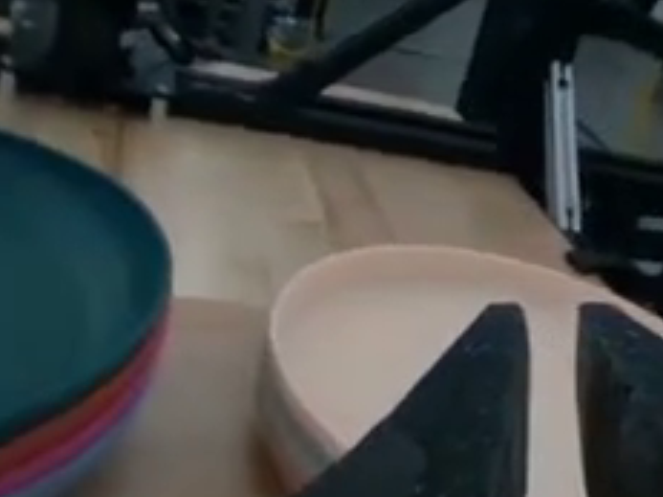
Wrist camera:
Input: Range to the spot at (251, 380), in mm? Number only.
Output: 377
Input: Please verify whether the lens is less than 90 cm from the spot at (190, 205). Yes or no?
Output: Yes
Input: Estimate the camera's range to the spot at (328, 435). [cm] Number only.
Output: 29.4
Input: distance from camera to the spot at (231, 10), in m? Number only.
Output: 3.462
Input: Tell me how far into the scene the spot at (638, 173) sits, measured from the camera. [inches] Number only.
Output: 34.2
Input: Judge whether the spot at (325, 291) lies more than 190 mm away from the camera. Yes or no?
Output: Yes
